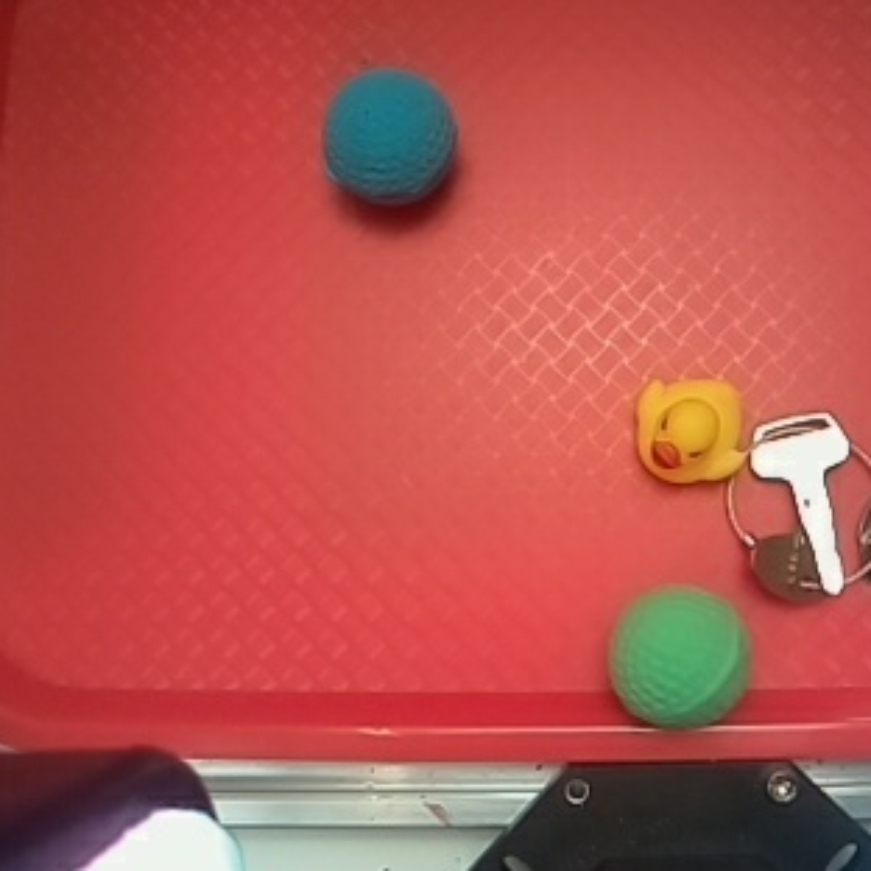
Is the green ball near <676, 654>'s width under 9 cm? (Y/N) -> Y
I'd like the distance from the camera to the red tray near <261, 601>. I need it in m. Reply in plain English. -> Seen from the camera, the red tray near <261, 601> lies at a depth of 0.294 m.
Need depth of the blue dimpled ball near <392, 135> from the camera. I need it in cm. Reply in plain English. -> Seen from the camera, the blue dimpled ball near <392, 135> lies at a depth of 27.5 cm.
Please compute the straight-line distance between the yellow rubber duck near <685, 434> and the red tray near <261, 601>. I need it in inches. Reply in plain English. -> The real-world distance between the yellow rubber duck near <685, 434> and the red tray near <261, 601> is approximately 5.7 in.
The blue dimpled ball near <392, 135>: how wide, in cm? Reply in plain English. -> The breadth of the blue dimpled ball near <392, 135> is about 4.0 cm.
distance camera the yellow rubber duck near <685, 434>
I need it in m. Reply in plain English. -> The depth of the yellow rubber duck near <685, 434> is 0.268 m.
